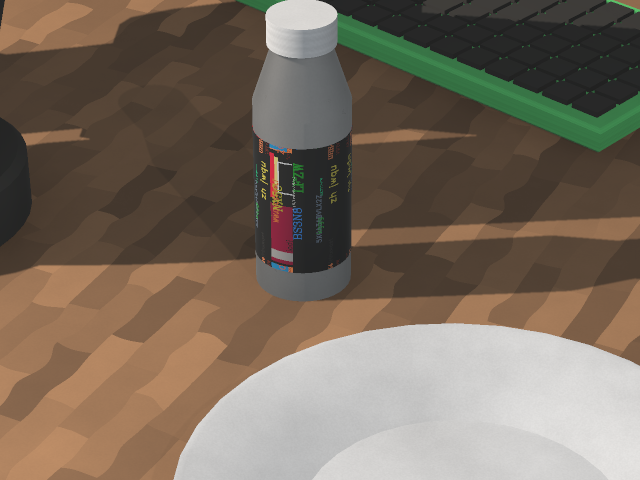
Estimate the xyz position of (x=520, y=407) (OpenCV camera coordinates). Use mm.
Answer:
(81, 68, 778)

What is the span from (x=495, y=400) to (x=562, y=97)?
250 millimetres

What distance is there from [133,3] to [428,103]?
0.676ft

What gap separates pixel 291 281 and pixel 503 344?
0.11 m

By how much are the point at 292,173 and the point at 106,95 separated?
23.0 centimetres

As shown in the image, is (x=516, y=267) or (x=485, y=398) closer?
(x=485, y=398)

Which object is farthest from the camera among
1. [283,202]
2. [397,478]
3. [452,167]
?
[452,167]

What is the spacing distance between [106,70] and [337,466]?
367 mm

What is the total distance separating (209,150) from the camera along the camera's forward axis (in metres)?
0.97

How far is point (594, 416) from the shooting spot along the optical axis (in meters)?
0.77

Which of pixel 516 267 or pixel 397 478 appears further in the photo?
pixel 516 267

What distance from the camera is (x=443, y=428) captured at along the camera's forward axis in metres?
0.77

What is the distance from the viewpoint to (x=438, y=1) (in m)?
1.08

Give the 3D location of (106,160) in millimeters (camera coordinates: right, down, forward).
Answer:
(-107, -40, 964)

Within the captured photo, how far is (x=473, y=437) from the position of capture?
2.517ft

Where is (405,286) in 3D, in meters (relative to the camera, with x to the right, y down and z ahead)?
(0.038, 0.021, 0.867)

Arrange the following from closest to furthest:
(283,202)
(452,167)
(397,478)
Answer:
1. (397,478)
2. (283,202)
3. (452,167)

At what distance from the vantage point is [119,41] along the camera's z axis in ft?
3.53

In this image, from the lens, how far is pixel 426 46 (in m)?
1.04

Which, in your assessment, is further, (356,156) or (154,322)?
(356,156)

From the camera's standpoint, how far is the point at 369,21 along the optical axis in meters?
1.06

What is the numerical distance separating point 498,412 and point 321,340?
9.3 centimetres

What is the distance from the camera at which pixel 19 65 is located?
1053 mm
